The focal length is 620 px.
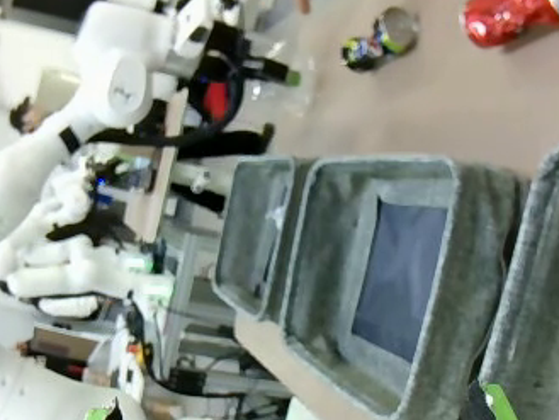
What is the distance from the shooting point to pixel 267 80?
940 millimetres

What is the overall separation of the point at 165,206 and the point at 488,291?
2.140 meters

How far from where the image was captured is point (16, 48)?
556.9 cm

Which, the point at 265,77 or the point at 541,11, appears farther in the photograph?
the point at 265,77

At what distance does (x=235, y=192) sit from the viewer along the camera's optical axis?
1035 millimetres

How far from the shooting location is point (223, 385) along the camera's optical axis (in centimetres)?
251.6

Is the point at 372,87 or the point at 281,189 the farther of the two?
the point at 281,189

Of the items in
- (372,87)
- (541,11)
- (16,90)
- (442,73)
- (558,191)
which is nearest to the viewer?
(558,191)

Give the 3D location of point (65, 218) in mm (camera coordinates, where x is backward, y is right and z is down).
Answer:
(-2579, -920, 30)

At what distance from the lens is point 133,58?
0.839 meters

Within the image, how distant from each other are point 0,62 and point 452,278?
19.674 ft

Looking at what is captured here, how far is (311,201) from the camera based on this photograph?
0.714 meters

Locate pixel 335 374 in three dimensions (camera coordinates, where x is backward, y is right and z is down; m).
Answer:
(-0.605, 0.056, 0.164)

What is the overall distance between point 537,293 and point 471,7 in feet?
0.925

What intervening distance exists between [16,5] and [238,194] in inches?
217.62

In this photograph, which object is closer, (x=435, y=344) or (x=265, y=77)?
(x=435, y=344)

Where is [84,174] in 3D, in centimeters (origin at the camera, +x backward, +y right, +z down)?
(-260.9, -84.3, -16.0)

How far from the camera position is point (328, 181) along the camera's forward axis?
71.7 cm

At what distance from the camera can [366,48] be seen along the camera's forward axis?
75.7cm

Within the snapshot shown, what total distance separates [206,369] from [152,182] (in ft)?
2.759

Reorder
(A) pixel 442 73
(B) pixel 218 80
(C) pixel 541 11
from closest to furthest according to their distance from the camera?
(C) pixel 541 11 < (A) pixel 442 73 < (B) pixel 218 80

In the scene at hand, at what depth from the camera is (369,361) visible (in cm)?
65.6

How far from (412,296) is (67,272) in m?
2.258
